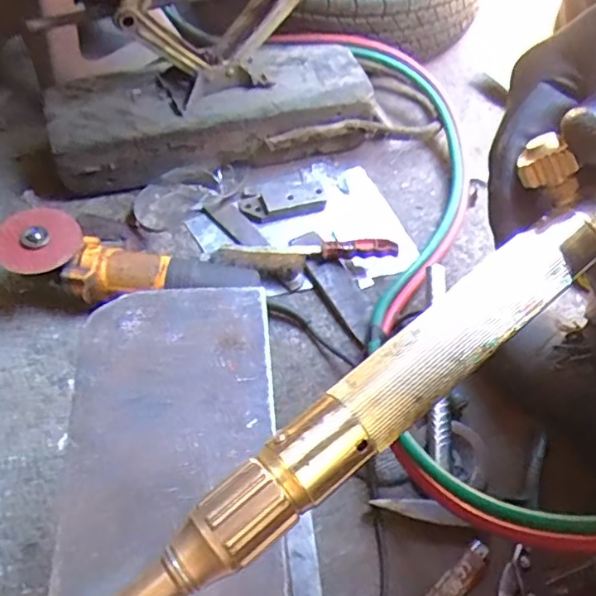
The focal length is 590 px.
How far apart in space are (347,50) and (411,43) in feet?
0.419

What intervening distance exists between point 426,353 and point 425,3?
86.1 centimetres

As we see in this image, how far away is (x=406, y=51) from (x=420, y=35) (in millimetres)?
33

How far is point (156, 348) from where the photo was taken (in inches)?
15.17

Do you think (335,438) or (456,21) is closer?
(335,438)

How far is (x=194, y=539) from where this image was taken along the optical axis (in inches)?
6.97

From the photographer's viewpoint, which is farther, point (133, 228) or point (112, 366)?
point (133, 228)

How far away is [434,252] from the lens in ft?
2.494

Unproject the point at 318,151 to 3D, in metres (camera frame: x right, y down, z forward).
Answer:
(0.029, -0.213, 0.853)

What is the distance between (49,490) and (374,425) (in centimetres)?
49.1

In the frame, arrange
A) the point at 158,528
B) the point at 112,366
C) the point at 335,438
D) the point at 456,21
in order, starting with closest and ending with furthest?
the point at 335,438, the point at 158,528, the point at 112,366, the point at 456,21

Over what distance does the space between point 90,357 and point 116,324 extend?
0.092ft

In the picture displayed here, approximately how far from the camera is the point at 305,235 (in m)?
0.784

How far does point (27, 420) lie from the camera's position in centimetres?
61.5

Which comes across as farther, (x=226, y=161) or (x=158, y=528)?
(x=226, y=161)

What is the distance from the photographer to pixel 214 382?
0.372 m

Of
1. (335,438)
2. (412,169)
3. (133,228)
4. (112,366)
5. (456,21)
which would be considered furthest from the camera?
(456,21)

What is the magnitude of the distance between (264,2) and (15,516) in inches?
26.81

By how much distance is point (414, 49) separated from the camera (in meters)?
0.957

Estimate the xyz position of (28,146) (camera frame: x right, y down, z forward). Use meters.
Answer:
(-0.373, -0.210, 0.814)

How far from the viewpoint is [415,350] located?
202 mm

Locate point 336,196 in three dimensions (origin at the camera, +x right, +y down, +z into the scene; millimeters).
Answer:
(54, -142, 823)

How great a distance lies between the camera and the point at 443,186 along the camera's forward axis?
0.857 m
